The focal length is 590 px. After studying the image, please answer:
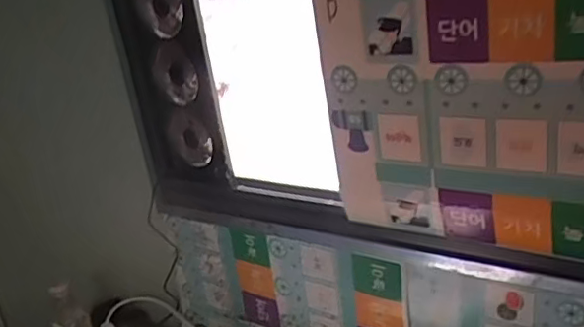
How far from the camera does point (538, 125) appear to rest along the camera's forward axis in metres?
0.649

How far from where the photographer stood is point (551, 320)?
0.766 meters

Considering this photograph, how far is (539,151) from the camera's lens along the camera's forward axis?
2.135ft

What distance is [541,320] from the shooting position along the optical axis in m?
0.776

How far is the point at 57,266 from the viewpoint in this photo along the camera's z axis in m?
1.371

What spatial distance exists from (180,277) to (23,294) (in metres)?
0.593

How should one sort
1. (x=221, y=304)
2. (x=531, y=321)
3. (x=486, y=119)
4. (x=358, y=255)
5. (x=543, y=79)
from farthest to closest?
1. (x=221, y=304)
2. (x=358, y=255)
3. (x=531, y=321)
4. (x=486, y=119)
5. (x=543, y=79)

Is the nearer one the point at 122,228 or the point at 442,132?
the point at 442,132

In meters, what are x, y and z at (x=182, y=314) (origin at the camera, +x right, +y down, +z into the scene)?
(-0.216, 0.297, 1.168)

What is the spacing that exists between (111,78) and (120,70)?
0.033 metres

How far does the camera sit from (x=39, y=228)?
1.330 m

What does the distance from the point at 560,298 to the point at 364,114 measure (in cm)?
33.6

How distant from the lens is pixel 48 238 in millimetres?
1330

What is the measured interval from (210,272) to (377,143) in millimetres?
475

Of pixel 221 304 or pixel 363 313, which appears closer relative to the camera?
pixel 363 313

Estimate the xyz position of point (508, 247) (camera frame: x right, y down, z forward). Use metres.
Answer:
(0.269, 0.105, 0.739)

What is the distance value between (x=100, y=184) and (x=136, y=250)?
0.149m

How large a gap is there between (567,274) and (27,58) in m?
0.985

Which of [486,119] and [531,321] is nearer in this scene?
[486,119]

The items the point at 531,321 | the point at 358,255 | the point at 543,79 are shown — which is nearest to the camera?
the point at 543,79

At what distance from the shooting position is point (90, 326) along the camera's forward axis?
116.6 centimetres

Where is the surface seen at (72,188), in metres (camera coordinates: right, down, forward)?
(-0.444, 0.051, 1.203)

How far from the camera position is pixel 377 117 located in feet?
2.390
